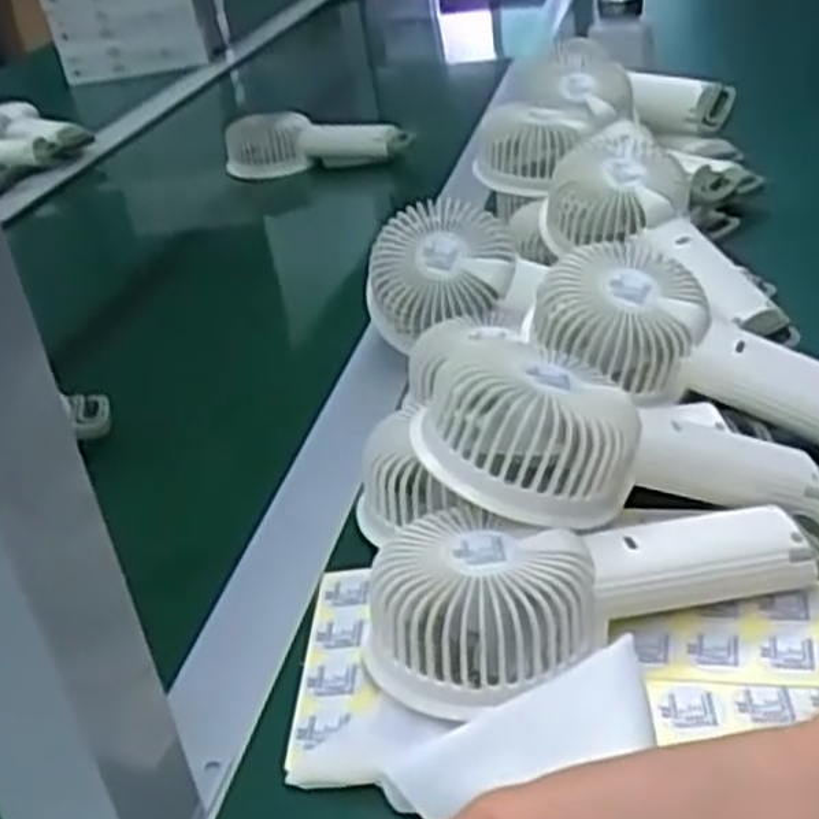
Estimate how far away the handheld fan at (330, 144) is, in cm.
100.5
